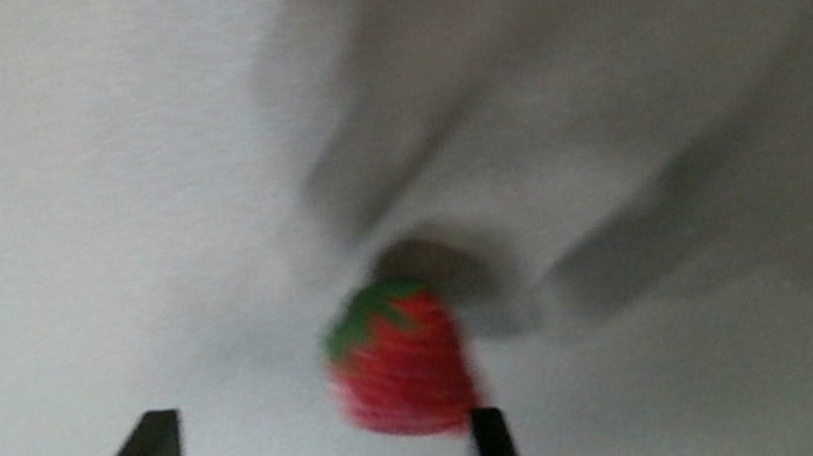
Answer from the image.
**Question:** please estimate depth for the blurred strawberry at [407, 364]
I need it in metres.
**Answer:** Around 0.157 metres.

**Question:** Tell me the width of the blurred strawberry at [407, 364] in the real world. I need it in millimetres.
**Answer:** Around 30 millimetres.

